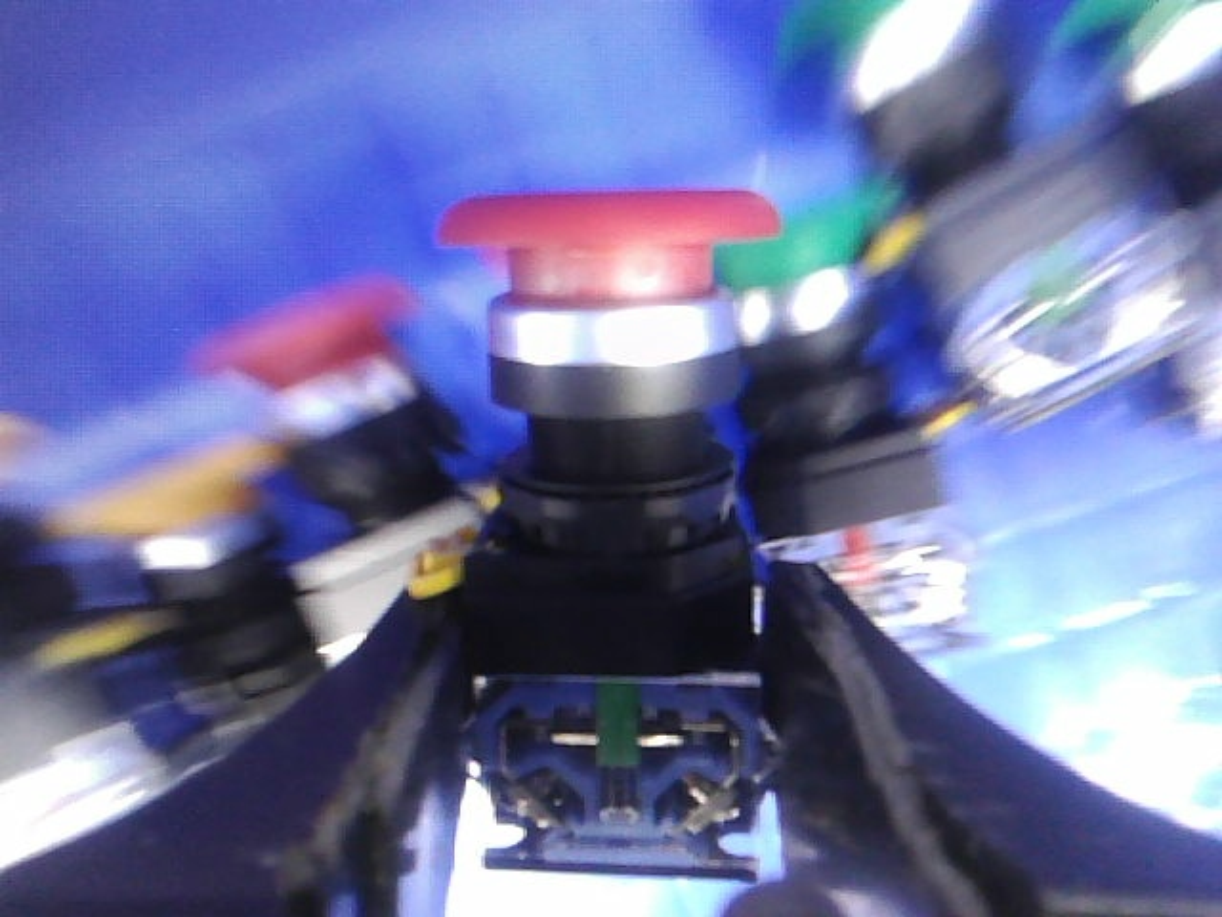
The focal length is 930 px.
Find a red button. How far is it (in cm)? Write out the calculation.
Pixel: (600, 247)
Edge pixels: (607, 194), (611, 300)
Apparent size = sqrt((611 - 607)**2 + (300 - 194)**2) = 106 px
Physical size ~ 1.2 cm
Distance from the camera = focal length * physical size / apparent size = 930 * 1.2 / 106 = 10.5 cm
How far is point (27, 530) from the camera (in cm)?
17.1
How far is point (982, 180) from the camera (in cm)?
16.5
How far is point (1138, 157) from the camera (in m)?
0.165
